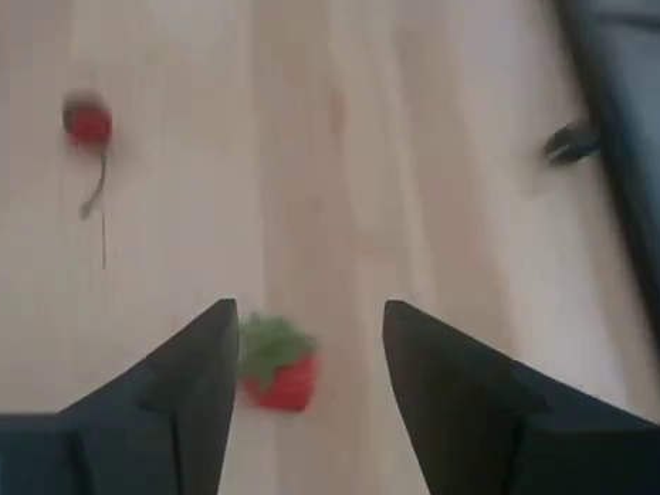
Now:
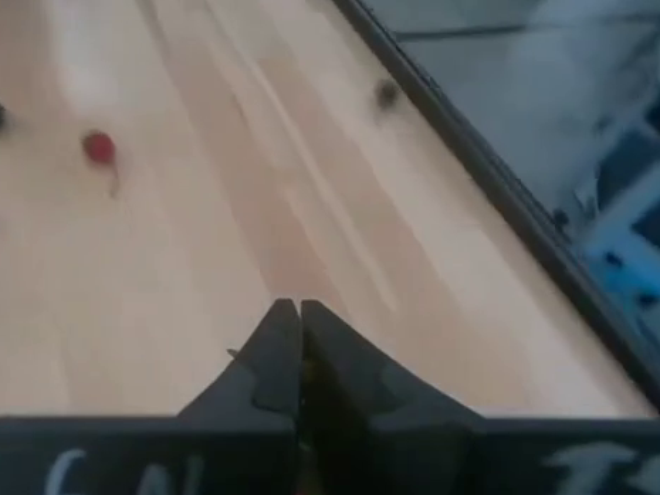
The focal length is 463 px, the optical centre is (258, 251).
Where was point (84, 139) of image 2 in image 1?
[70, 105]
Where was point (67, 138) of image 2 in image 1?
[48, 87]
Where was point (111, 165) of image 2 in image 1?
[100, 153]
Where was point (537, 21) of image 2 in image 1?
out of view
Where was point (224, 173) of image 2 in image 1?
[277, 215]
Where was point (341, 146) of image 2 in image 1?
[468, 212]
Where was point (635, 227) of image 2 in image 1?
out of view
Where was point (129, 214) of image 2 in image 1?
[101, 253]
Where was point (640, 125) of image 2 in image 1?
out of view
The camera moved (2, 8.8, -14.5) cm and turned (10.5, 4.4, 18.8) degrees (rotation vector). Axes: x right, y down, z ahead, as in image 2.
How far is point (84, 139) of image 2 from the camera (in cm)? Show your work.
Match in image 1: (70, 105)
Lens distortion: small
With the camera's turn undone = (70, 105) rotated by (-10.5, -4.4, -18.8) degrees = (9, 263)
Parallax in y = 263 - 139 = 124 px
Pixels from centre = 263 - 251 = 12 px
Depth = (focal length × move down - pixels from centre × move ahead) / parallax = (463 × 8.8 - 12 × (-14.5)) / 124 = (4074.4 - (-174)) / 124 = 4248.4 / 124 = 34.3 cm
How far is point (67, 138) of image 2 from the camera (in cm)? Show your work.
Match in image 1: (48, 87)
Lens distortion: small
With the camera's turn undone = (48, 87) rotated by (-10.5, -4.4, -18.8) degrees = (-17, 253)
Parallax in y = 253 - 138 = 115 px
Pixels from centre = 253 - 251 = 2 px
Depth = (focal length × move down - pixels from centre × move ahead) / parallax = (463 × 8.8 - 2 × (-14.5)) / 115 = (4074.4 - (-29)) / 115 = 4103.4 / 115 = 35.7 cm
